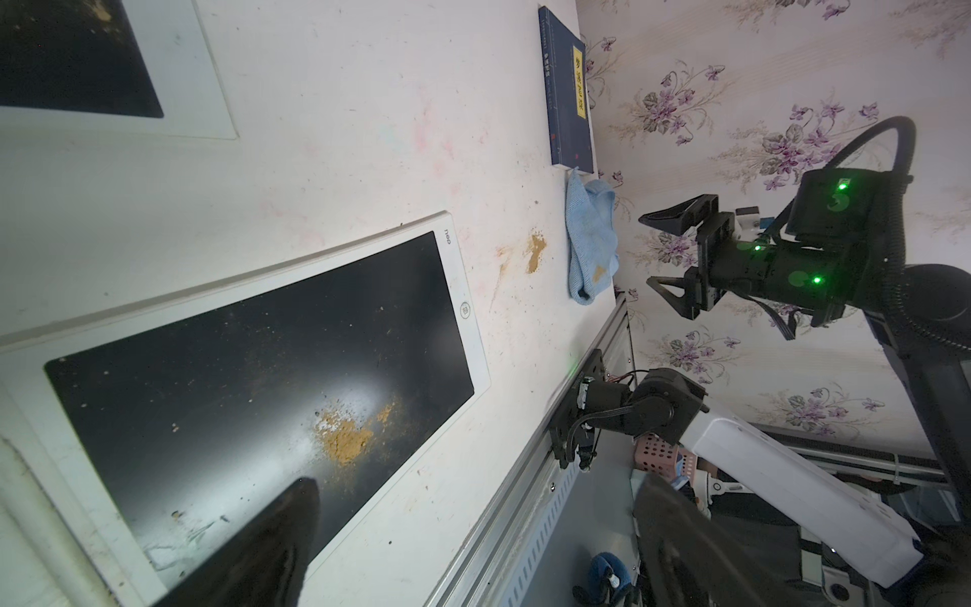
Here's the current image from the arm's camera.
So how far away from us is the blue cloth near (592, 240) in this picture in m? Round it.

About 0.50 m

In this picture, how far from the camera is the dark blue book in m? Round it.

About 0.48 m

